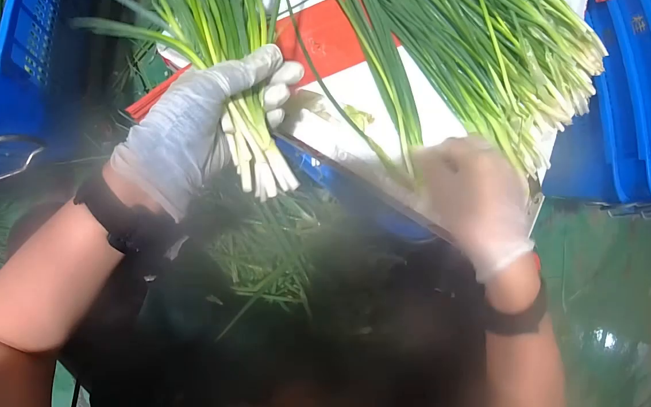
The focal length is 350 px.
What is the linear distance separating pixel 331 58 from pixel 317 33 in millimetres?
34

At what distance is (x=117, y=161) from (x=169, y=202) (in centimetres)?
4.3

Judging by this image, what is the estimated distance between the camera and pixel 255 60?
0.216m

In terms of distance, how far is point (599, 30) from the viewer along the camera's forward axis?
1.560 feet

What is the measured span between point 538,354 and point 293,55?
14.39 inches

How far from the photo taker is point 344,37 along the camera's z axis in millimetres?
369

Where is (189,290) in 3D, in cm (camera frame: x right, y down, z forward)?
(-15.1, 9.7, 36.2)

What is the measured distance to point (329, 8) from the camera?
14.38 inches

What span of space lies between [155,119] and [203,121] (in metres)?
0.032

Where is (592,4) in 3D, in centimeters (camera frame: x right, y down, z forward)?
(53.3, -40.2, 47.4)

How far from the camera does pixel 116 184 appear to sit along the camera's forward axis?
0.196 meters

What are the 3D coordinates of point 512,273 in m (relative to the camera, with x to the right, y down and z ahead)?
(0.131, 0.050, 0.220)

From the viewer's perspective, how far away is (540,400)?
0.221m

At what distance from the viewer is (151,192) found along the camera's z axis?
204 mm

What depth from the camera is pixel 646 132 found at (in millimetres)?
403

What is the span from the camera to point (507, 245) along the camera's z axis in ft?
0.732
